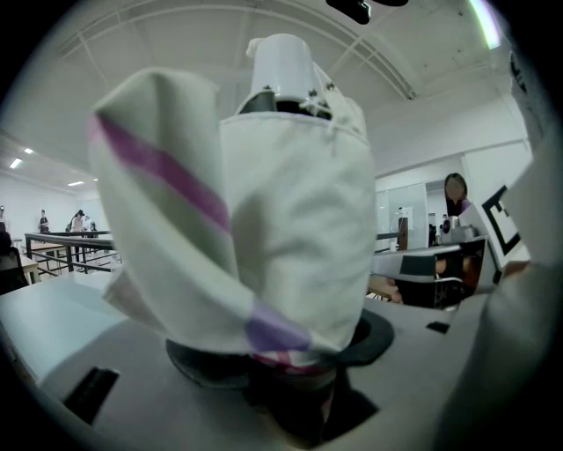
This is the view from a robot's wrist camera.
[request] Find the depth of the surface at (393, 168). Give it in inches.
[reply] around 85 inches
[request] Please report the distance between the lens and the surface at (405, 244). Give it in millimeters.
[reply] around 1919 millimeters
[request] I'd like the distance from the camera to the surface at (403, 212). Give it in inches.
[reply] around 80 inches
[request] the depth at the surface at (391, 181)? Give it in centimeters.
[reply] around 329 centimeters
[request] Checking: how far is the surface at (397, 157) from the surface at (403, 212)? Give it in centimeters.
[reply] around 115 centimeters
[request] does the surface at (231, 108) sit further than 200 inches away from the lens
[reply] no
